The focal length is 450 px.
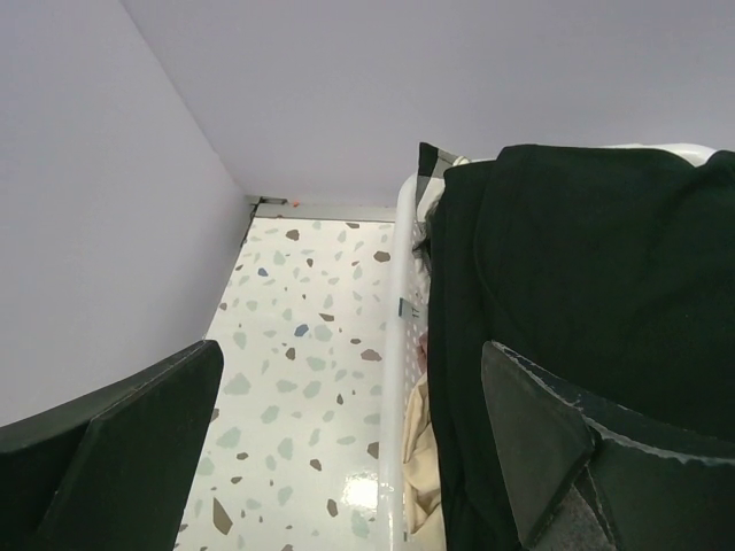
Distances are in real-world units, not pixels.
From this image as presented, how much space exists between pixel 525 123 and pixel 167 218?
0.369m

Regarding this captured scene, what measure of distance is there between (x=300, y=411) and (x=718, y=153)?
0.386 meters

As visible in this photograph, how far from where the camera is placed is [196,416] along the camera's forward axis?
126mm

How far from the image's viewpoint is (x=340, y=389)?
0.422 metres

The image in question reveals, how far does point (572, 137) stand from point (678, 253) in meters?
0.200

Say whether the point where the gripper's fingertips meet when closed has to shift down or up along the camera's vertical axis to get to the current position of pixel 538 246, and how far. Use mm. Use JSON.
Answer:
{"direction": "up", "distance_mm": 45}

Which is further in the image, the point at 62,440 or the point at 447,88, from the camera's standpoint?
the point at 447,88

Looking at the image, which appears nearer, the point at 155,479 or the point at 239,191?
the point at 155,479

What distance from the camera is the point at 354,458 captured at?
1.269 feet

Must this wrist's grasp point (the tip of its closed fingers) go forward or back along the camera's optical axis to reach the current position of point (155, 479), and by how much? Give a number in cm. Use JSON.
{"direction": "back", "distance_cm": 4.6}

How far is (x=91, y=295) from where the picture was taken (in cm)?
38.4

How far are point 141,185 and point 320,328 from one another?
22.3cm

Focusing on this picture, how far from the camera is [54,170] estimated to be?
34.4 cm

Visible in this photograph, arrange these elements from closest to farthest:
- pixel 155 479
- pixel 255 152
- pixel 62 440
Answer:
pixel 62 440, pixel 155 479, pixel 255 152

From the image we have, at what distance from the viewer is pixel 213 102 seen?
0.470m

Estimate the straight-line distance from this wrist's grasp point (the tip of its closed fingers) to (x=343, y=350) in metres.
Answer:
0.299

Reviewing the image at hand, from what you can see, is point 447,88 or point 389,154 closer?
point 447,88

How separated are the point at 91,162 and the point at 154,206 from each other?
79 mm

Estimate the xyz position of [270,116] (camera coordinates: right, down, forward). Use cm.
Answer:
(-11.0, -17.2, 47.1)

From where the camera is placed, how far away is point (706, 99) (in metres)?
0.356

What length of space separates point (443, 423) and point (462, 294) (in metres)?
0.080

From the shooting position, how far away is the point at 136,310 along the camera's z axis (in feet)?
1.418

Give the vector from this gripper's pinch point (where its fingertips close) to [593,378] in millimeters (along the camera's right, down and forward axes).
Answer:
(128, 30, 97)

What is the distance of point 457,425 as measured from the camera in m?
0.259

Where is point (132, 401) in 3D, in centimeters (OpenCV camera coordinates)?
(-5.0, 2.5, 9.2)

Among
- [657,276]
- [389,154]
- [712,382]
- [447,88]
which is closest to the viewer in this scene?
[712,382]

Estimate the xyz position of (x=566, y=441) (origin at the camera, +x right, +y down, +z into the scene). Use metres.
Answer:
(0.037, 0.032, 0.086)
